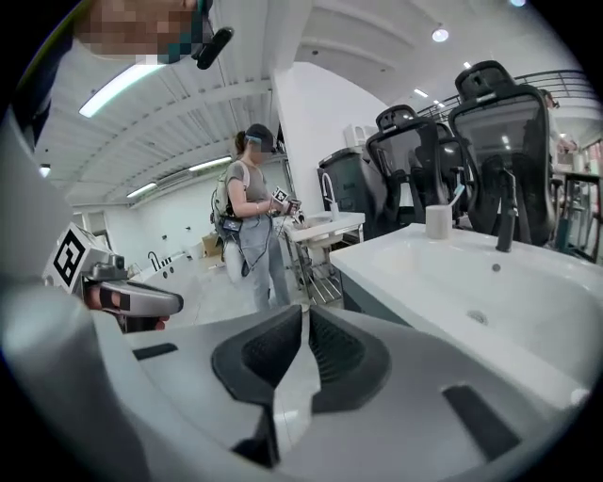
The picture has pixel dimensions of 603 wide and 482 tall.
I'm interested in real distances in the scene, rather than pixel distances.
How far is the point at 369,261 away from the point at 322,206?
1269 millimetres

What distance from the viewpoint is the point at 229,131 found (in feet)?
8.269

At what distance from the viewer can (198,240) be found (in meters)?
4.191

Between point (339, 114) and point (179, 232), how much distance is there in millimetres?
5782

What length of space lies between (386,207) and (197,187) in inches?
206.30

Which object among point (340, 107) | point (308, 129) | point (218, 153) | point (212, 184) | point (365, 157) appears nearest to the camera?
point (365, 157)

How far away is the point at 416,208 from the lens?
2.493 feet

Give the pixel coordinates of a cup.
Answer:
(438, 222)

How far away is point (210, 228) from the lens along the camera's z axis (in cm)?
420.1

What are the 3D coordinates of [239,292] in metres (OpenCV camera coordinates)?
(-0.882, 0.752, 1.750)

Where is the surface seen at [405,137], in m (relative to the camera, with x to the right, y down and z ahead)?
(0.619, -0.610, 0.654)

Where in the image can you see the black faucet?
[508, 222]

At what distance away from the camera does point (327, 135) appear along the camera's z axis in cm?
222.0

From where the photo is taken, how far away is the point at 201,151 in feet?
9.162

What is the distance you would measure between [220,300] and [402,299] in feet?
6.725

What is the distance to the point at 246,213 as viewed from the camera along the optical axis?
31.19 inches

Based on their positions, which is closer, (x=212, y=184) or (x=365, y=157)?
(x=365, y=157)

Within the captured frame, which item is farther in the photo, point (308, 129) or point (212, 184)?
point (212, 184)

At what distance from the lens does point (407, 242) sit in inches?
15.11
